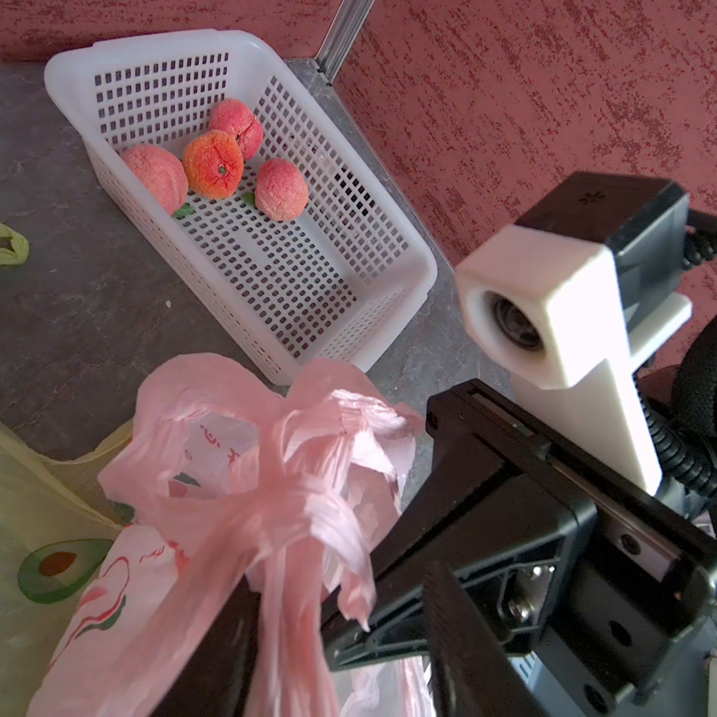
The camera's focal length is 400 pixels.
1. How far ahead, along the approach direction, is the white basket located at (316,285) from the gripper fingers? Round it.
~17 in.
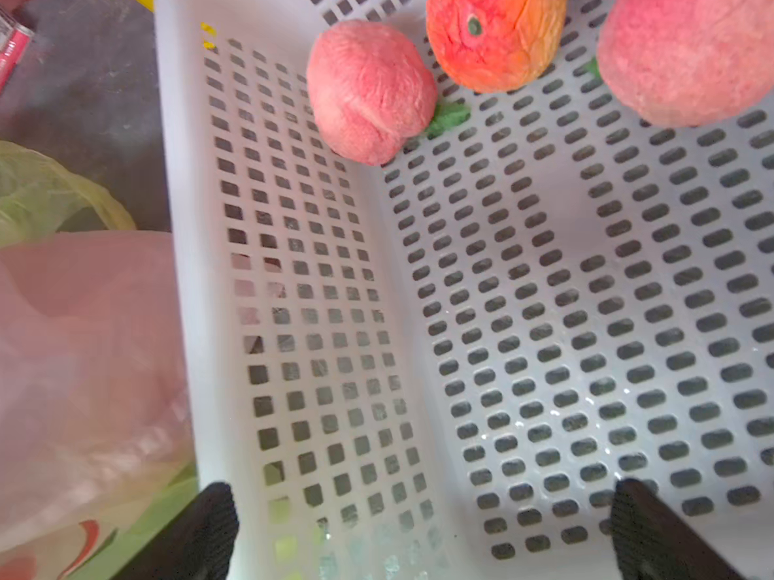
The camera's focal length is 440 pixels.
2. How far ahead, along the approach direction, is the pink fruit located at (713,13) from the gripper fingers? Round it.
~4 in.
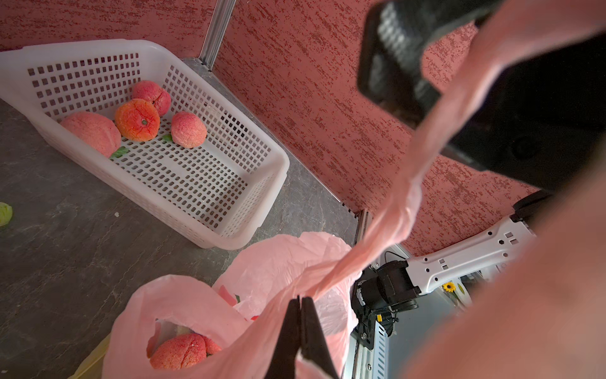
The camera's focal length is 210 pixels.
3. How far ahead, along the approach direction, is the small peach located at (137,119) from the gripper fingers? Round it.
~12 in.
